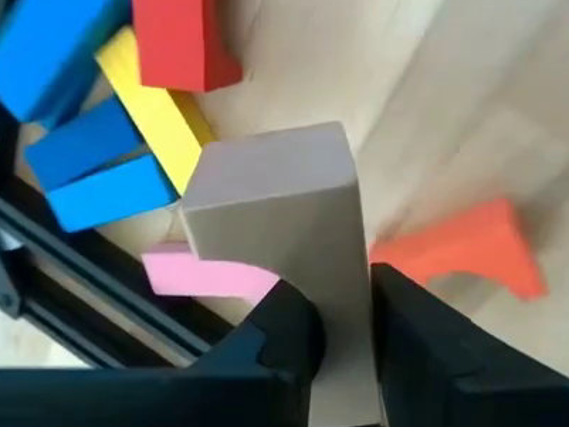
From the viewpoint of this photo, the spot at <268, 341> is 3 inches away.
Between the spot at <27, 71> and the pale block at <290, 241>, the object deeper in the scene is the spot at <27, 71>.
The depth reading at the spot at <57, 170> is 9 inches.
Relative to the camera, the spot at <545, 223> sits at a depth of 7 inches.
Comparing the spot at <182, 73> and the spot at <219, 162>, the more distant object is the spot at <182, 73>.
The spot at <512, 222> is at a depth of 6 inches.
